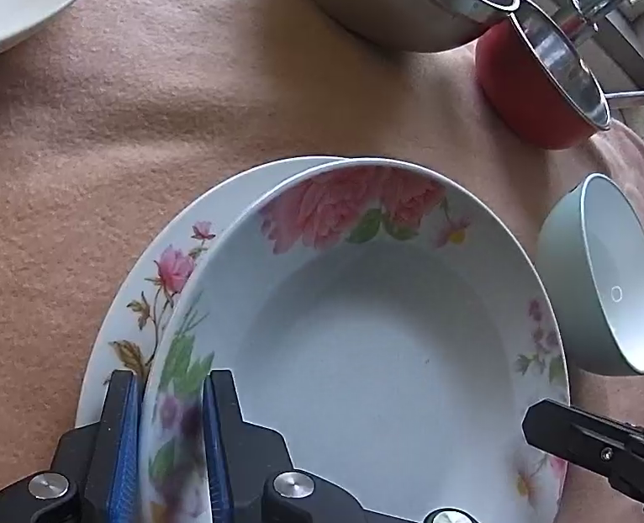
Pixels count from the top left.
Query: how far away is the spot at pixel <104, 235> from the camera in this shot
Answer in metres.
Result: approximately 0.155 m
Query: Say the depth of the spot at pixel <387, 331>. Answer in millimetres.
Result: approximately 189 mm
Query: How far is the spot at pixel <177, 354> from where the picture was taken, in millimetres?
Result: approximately 118 mm
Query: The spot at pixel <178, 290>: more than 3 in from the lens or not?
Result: yes
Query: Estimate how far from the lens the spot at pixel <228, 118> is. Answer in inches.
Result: approximately 7.7 in
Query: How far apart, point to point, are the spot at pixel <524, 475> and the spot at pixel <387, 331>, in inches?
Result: approximately 3.5 in
